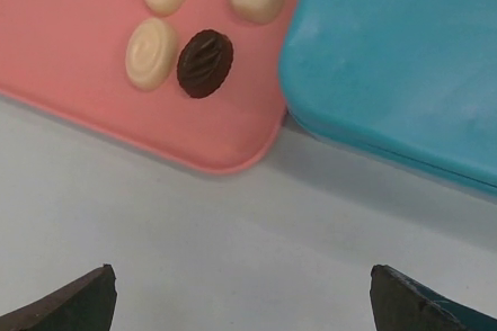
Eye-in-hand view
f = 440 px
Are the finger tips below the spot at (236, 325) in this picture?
no

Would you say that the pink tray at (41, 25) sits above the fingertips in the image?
yes

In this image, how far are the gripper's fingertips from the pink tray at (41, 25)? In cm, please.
21.7

